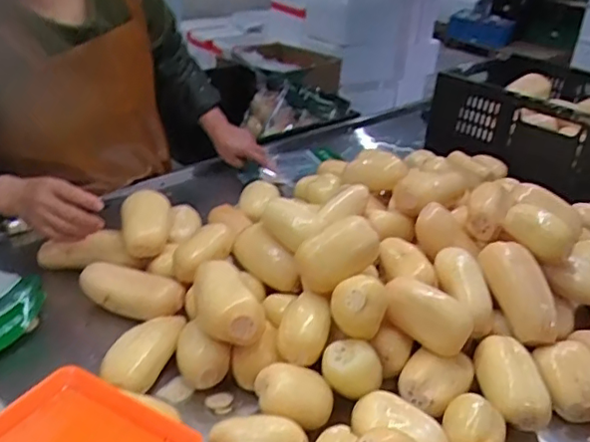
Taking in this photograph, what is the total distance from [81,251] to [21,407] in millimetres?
370

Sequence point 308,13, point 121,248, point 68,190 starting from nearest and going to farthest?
point 68,190
point 121,248
point 308,13

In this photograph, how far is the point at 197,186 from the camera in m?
1.19

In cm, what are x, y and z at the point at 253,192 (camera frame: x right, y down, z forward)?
(-7.8, -5.4, 109.6)

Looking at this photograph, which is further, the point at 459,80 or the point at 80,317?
the point at 459,80

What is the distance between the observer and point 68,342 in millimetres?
850

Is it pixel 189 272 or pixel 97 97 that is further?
pixel 97 97

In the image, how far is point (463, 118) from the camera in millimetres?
1285

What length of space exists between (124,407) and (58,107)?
22.38 inches

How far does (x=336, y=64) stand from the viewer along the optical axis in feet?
8.54

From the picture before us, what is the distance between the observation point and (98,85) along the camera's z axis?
37.92 inches

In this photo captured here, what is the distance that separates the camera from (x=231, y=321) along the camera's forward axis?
0.70m

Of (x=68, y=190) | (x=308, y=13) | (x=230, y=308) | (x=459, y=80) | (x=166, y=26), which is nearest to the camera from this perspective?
(x=230, y=308)

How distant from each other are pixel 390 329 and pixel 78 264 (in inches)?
19.29

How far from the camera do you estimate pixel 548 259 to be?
0.84 meters

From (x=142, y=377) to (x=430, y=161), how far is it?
28.90 inches

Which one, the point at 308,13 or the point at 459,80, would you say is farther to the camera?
the point at 308,13

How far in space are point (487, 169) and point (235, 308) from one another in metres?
0.73

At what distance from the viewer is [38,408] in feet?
1.86

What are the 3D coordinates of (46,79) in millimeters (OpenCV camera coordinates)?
(-393, -225, 917)

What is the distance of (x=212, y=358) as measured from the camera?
735 mm

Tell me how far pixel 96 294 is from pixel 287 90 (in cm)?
88.2

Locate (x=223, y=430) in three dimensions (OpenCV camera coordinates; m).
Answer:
(-0.080, 0.237, 0.654)
